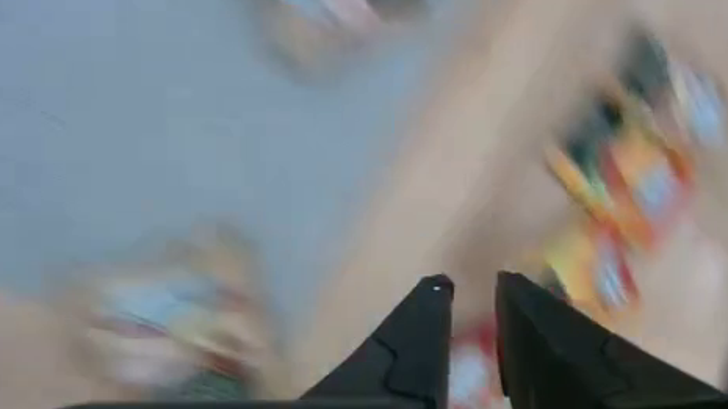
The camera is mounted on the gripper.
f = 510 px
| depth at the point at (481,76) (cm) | 24.2 |
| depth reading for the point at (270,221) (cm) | 21.1 |
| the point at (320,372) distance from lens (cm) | 21.1 |
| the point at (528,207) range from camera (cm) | 24.2 |
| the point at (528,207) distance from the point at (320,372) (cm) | 12.3 |
